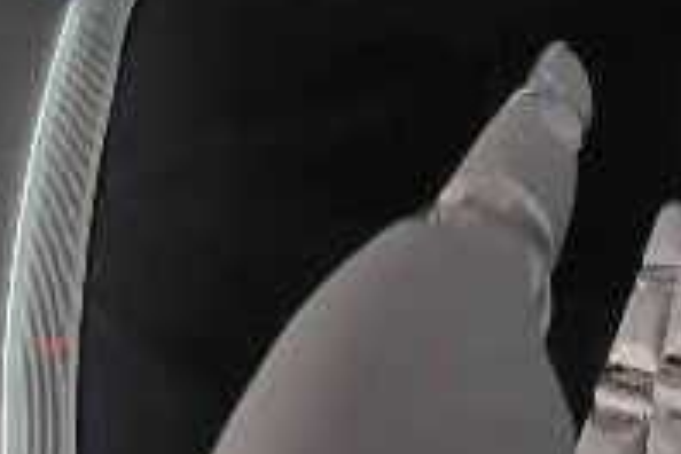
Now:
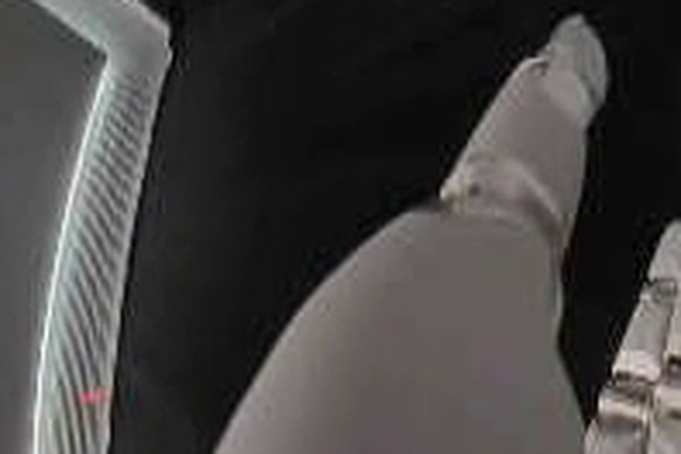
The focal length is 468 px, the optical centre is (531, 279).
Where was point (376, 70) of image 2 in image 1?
[346, 11]
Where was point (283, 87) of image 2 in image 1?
[252, 26]
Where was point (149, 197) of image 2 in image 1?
[115, 137]
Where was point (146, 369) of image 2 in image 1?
[113, 312]
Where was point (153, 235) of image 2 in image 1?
[119, 177]
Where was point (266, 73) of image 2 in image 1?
[234, 12]
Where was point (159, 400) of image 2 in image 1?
[127, 343]
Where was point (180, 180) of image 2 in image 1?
[146, 120]
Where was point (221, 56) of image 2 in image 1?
out of view
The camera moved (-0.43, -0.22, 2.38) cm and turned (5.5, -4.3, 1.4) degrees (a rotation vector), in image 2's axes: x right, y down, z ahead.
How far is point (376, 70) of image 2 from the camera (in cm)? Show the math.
Match in image 1: (346, 11)
Lens distortion: too large to triangulate
Estimated depth: about 93.5 cm
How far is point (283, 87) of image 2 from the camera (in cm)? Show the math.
Match in image 1: (252, 26)
Lens distortion: too large to triangulate
Estimated depth: about 105.7 cm
